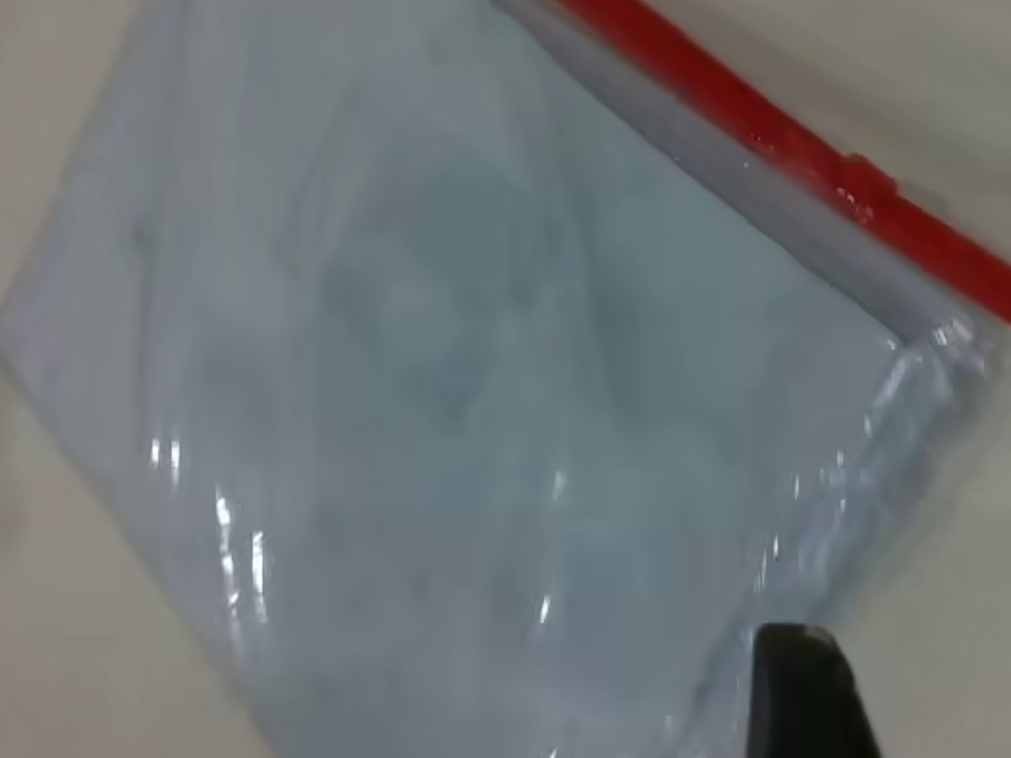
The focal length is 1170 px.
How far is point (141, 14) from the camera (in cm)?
40.9
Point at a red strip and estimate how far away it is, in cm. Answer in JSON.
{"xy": [653, 43], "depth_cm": 29.1}
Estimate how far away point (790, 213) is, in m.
0.27
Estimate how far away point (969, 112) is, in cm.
24.8
